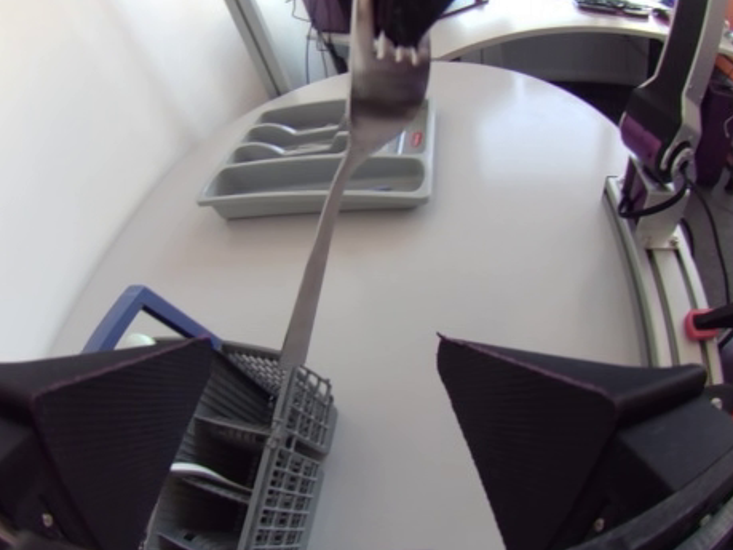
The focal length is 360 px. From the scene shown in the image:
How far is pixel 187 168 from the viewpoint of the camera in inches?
29.03

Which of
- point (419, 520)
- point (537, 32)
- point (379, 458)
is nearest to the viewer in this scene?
point (419, 520)

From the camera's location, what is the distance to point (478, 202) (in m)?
0.452

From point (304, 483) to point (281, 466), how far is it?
4.1 cm

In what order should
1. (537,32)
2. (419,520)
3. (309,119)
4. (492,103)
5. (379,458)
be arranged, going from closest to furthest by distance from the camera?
(419,520), (379,458), (492,103), (309,119), (537,32)

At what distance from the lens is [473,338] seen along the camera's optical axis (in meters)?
0.344

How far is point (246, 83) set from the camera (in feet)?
3.548

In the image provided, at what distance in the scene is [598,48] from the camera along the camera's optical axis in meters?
1.510

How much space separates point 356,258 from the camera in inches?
17.45

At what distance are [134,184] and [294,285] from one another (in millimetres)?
556

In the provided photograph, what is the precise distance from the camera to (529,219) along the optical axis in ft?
1.357

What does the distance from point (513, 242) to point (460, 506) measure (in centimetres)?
28.6

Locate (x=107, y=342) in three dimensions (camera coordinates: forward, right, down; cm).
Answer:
(16.2, -14.2, 4.1)

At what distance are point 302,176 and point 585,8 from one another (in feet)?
4.451

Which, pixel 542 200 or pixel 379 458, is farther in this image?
pixel 542 200

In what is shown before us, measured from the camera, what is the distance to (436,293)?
0.385 meters

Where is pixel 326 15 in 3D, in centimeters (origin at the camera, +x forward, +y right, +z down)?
(106.4, -11.9, -93.8)

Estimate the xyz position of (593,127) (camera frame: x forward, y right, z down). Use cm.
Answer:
(49.1, 39.4, -23.8)

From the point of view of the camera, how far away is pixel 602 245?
363 mm

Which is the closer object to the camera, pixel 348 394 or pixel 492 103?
pixel 348 394

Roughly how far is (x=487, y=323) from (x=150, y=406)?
329 millimetres

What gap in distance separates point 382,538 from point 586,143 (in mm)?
581

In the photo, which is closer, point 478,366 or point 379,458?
point 478,366
